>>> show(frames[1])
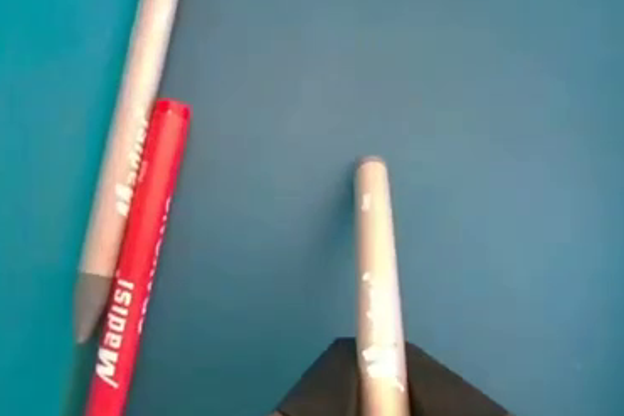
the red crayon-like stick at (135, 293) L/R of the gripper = left
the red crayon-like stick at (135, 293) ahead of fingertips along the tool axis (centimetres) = 1.8
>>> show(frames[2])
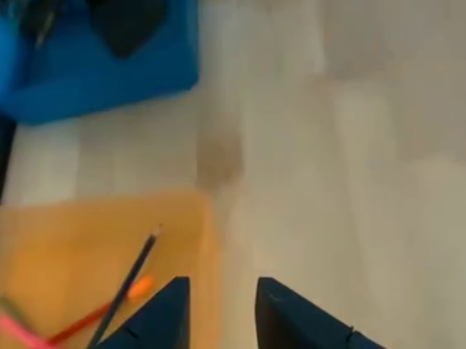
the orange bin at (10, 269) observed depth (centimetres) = 43.2
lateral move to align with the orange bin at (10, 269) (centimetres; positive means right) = -20.2
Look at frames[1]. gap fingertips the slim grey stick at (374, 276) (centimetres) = 1.9
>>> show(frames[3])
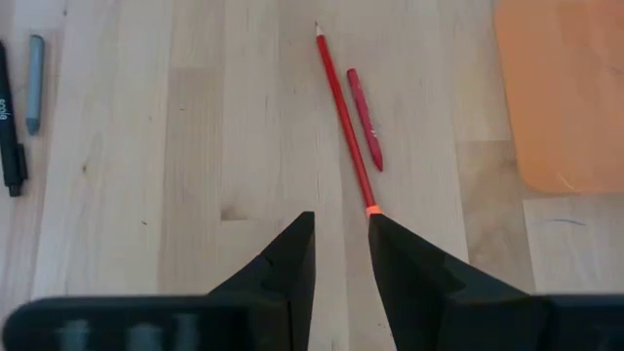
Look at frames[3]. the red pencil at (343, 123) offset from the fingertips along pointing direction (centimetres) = 15.9
